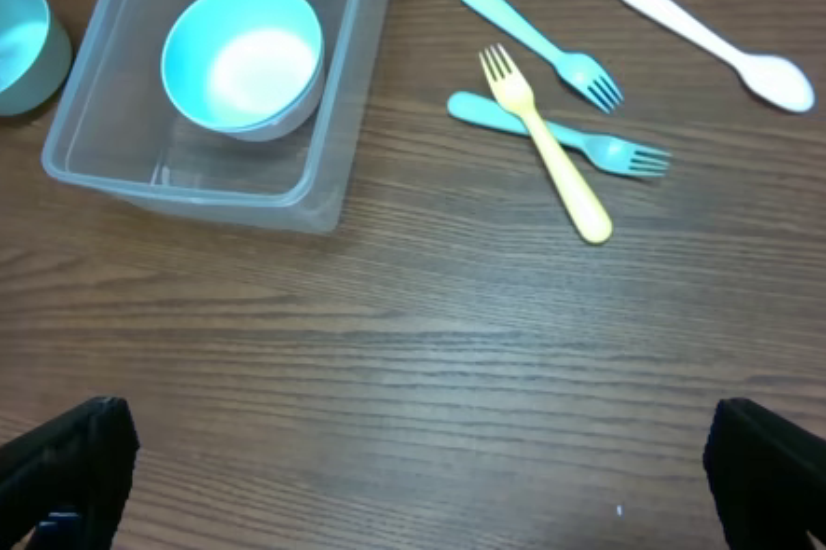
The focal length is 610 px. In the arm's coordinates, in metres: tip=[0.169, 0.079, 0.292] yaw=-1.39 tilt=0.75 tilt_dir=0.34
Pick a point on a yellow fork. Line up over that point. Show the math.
Yellow fork: at (509, 84)
Going straight down, the gripper lands at: (483, 415)
Gap right in the image ≈ 0.026 m
Gap up in the image ≈ 0.228 m
Image right, in the arm's axes = (cos(yaw), sin(yaw)) = (cos(-1.39), sin(-1.39)) = (0.180, -0.984)
Image up, in the arm's axes = (-sin(yaw), cos(yaw)) = (0.984, 0.180)
Move = gap right × image right + gap up × image up = 0.026 × (0.180, -0.984) + 0.228 × (0.984, 0.180) = (0.229, 0.015) m
Goal = tip + move = (0.169, 0.079) + (0.229, 0.015) = (0.398, 0.094) m
Distance to move = √(0.229² + 0.015²) = 0.229 m
Lined up before the move (within 0.02 m)? 0.229 ≥ 0.02, so no
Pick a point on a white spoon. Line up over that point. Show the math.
White spoon: at (774, 77)
Going straight down, the gripper lands at: (483, 415)
Gap right in the image ≈ 0.205 m
Gap up in the image ≈ 0.221 m
Image right, in the arm's axes = (cos(yaw), sin(yaw)) = (cos(-1.39), sin(-1.39)) = (0.180, -0.984)
Image up, in the arm's axes = (-sin(yaw), cos(yaw)) = (0.984, 0.180)
Move = gap right × image right + gap up × image up = 0.205 × (0.180, -0.984) + 0.221 × (0.984, 0.180) = (0.254, -0.162) m
Goal = tip + move = (0.169, 0.079) + (0.254, -0.162) = (0.423, -0.083) m
Distance to move = √(0.254² + (-0.162)²) = 0.301 m
Lined up before the move (within 0.02 m)? 0.301 ≥ 0.02, so no
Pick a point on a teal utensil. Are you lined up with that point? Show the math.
Teal utensil: at (584, 73)
Going straight down, the gripper lands at: (483, 415)
Gap right in the image ≈ 0.079 m
Gap up in the image ≈ 0.234 m
Image right, in the arm's axes = (cos(yaw), sin(yaw)) = (cos(-1.39), sin(-1.39)) = (0.180, -0.984)
Image up, in the arm's axes = (-sin(yaw), cos(yaw)) = (0.984, 0.180)
Move = gap right × image right + gap up × image up = 0.079 × (0.180, -0.984) + 0.234 × (0.984, 0.180) = (0.244, -0.036) m
Goal = tip + move = (0.169, 0.079) + (0.244, -0.036) = (0.413, 0.043) m
Distance to move = √(0.244² + (-0.036)²) = 0.247 m
Lined up (within 0.02 m)? 0.247 ≥ 0.02, so no
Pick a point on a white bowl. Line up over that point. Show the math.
White bowl: at (243, 47)
Going straight down, the gripper lands at: (483, 415)
Gap right in the image ≈ -0.182 m
Gap up in the image ≈ 0.277 m
Image right, in the arm's axes = (cos(yaw), sin(yaw)) = (cos(-1.39), sin(-1.39)) = (0.180, -0.984)
Image up, in the arm's axes = (-sin(yaw), cos(yaw)) = (0.984, 0.180)
Move = gap right × image right + gap up × image up = -0.182 × (0.180, -0.984) + 0.277 × (0.984, 0.180) = (0.240, 0.229) m
Goal = tip + move = (0.169, 0.079) + (0.240, 0.229) = (0.409, 0.308) m
Distance to move = √(0.240² + 0.229²) = 0.332 m
Lined up before the move (within 0.02 m)? 0.332 ≥ 0.02, so no
